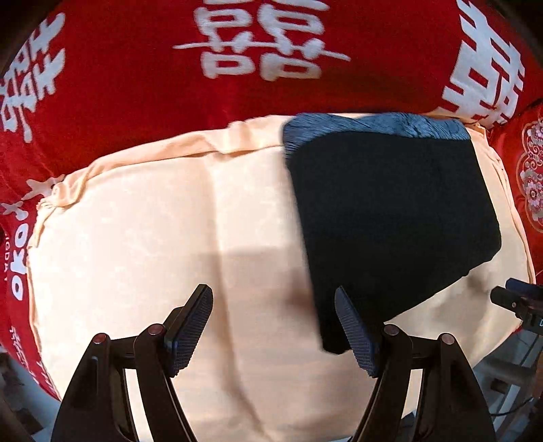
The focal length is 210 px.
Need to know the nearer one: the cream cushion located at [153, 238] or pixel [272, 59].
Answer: Pixel [272, 59].
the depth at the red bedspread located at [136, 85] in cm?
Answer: 14.7 centimeters.
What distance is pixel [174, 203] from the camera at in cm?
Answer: 22.6 centimeters.
